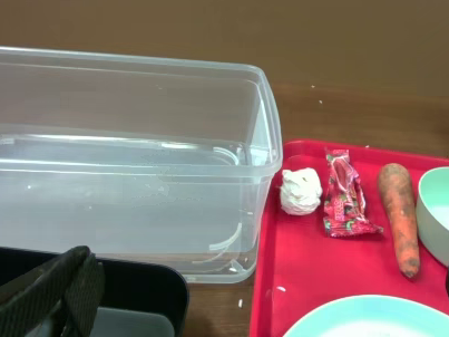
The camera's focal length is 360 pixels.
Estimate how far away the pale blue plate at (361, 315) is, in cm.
25.9
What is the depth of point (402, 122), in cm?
55.4
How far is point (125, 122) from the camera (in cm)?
39.6
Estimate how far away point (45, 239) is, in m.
0.29
